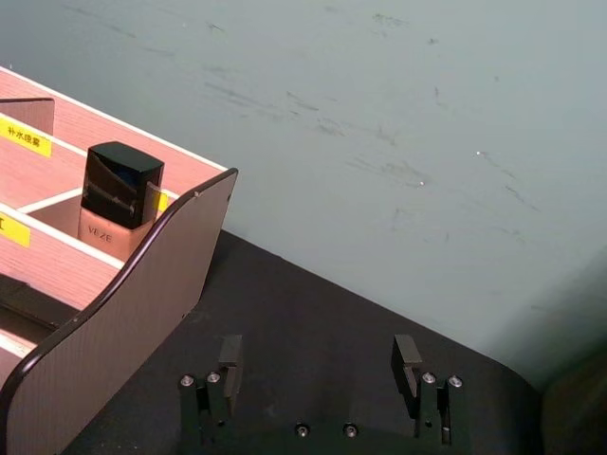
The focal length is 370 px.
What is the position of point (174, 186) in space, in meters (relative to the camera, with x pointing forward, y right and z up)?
(0.301, -0.102, 0.034)

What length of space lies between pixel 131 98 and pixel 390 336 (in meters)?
0.422

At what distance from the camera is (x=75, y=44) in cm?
45.8

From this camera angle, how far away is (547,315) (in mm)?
420

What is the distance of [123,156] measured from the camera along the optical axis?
0.716 ft

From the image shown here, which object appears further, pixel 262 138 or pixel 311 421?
pixel 262 138

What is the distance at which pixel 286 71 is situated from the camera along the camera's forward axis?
0.403 metres

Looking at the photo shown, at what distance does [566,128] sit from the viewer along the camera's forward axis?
13.89 inches

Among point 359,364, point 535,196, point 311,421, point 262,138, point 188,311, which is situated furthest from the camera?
point 262,138

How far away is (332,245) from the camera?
460 millimetres

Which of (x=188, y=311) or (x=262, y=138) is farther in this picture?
(x=262, y=138)

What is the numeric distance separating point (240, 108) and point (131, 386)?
307 millimetres

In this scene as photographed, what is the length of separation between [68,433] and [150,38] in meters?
0.406

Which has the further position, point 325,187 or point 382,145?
point 325,187

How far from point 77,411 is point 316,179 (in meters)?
0.315

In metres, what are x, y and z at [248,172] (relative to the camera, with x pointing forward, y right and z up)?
(0.457, -0.065, 0.067)

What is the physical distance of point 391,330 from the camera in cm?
41.5

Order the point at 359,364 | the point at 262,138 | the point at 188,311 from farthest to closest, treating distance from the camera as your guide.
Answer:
the point at 262,138 > the point at 359,364 > the point at 188,311

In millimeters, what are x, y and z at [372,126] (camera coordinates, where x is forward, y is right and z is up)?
(400, 76, 109)

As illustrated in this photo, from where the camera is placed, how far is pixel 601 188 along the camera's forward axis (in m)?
0.362

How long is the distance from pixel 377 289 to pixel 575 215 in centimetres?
22.3

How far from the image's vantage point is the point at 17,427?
0.155 m

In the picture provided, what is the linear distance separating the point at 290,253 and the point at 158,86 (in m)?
0.260
